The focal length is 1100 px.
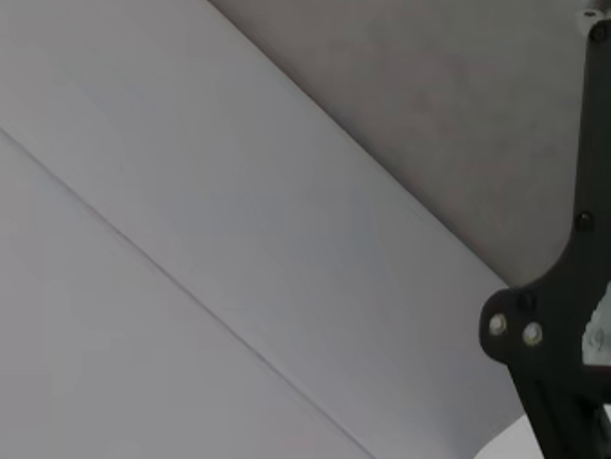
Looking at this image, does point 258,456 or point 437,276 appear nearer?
point 258,456

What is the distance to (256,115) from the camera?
0.916m

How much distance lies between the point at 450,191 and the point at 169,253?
379 millimetres

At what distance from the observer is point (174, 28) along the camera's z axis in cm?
91.0

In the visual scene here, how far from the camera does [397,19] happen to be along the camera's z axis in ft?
3.106

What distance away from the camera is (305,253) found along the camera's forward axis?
0.835 metres

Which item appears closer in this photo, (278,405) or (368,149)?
(278,405)

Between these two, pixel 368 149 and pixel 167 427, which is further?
pixel 368 149

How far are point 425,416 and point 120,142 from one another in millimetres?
292

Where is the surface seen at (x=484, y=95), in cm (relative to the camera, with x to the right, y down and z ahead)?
(15.8, -11.9, 96.5)

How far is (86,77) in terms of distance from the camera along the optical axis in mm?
779

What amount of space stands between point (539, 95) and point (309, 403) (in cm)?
38.1

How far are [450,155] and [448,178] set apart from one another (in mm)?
25

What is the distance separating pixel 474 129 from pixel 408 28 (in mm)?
112

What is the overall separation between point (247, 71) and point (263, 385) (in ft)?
1.131

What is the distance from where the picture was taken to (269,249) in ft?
2.632

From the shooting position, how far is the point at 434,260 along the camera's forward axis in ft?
3.205

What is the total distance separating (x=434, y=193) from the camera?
103.1 centimetres

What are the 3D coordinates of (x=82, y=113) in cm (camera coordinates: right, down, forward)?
(-14.8, -7.8, 75.3)

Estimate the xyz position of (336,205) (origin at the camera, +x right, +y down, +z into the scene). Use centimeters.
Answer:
(2.5, -2.0, 91.2)

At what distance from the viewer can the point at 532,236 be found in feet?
3.377
